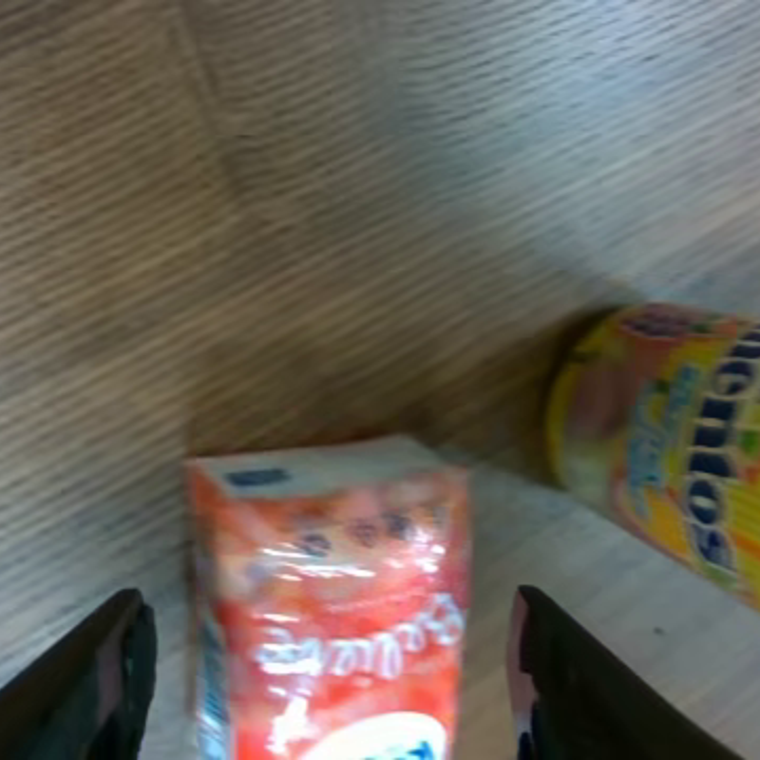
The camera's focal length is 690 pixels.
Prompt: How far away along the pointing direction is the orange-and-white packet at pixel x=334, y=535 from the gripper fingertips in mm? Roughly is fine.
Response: 26

